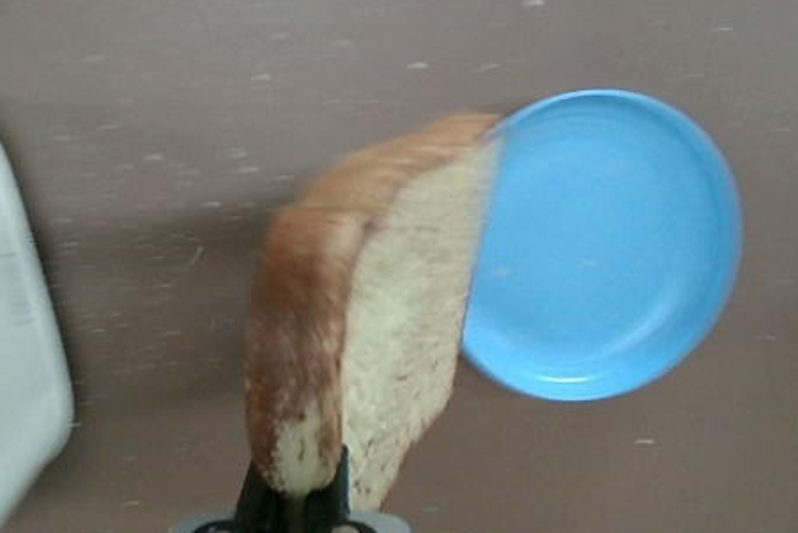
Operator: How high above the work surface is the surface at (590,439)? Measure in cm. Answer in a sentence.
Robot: Measured up from the work surface, the surface at (590,439) is at 0cm.
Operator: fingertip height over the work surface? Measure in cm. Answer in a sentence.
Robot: The fingertips are 26cm off the work surface.
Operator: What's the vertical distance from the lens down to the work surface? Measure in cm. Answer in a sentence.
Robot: The lens's height over the work surface is 41cm.
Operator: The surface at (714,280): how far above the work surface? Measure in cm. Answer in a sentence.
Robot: The surface at (714,280) is 2cm above the work surface.
